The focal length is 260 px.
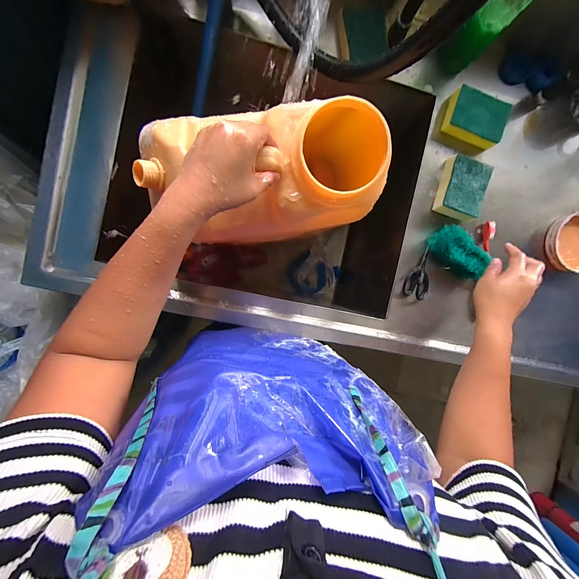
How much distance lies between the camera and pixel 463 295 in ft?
1.621

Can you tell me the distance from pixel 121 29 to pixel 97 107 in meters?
0.153

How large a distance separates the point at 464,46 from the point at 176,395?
0.665 meters

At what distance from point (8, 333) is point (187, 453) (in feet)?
1.983

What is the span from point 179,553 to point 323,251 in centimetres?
77.3

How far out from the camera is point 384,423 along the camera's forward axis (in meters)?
0.215

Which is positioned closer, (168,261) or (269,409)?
(269,409)

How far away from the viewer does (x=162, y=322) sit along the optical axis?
0.714 m

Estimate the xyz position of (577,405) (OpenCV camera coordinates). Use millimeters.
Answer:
(1617, 653, 1451)

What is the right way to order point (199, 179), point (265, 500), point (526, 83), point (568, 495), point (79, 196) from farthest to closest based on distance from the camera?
1. point (568, 495)
2. point (526, 83)
3. point (79, 196)
4. point (199, 179)
5. point (265, 500)

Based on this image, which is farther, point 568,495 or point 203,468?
point 568,495

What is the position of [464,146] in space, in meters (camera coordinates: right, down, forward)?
(0.329, -0.269, 0.487)

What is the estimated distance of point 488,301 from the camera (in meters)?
0.391

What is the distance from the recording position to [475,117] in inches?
17.64

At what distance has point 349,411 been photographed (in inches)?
8.44

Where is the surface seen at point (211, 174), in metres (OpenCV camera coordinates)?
(-0.078, -0.115, 0.258)

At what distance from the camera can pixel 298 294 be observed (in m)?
0.803

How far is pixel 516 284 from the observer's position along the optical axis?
380 mm

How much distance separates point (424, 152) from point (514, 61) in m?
0.230

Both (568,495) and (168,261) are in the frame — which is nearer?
(168,261)

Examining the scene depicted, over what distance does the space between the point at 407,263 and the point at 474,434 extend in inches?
11.07

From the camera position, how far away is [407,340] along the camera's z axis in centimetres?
49.1

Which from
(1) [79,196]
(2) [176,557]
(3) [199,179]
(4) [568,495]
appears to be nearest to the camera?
(2) [176,557]
